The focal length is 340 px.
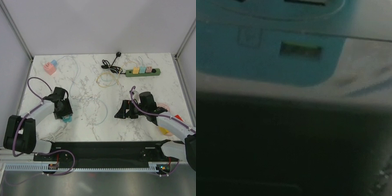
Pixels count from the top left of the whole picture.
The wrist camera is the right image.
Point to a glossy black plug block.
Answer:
(257,47)

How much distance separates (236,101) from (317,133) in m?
0.01

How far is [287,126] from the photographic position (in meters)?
0.05

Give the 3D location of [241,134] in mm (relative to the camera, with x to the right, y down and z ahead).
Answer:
(-8, 5, 49)

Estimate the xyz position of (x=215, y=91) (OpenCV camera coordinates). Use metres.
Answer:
(-0.011, -0.001, 0.046)

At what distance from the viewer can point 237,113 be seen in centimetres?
4.7

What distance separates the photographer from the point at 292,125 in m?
0.05

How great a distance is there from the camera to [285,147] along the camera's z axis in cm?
5.2

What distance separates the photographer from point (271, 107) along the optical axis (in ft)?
0.16

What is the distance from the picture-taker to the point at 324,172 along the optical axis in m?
0.06

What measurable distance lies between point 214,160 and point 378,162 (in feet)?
0.08

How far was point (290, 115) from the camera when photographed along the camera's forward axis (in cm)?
4.9

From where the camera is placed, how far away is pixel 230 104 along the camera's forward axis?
47mm
